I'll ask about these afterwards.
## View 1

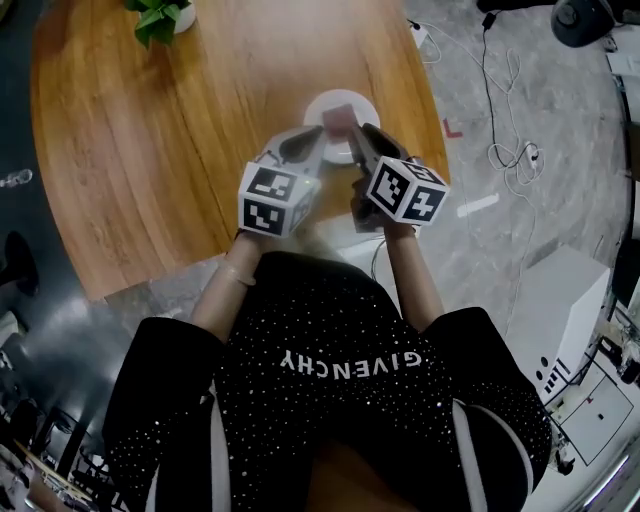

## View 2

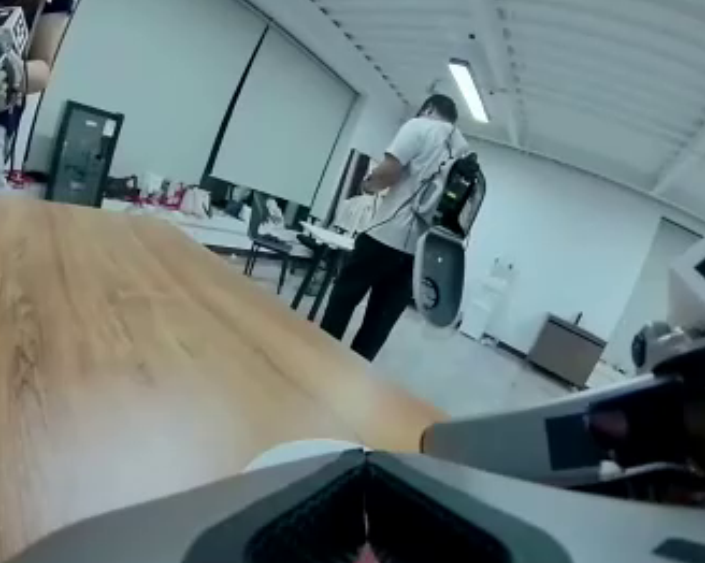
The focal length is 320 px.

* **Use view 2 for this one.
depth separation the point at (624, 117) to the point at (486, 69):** 0.51 m
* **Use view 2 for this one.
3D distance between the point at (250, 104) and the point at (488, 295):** 3.64 m
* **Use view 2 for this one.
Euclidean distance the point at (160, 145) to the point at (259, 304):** 3.10 m
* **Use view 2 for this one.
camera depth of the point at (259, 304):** 0.48 m
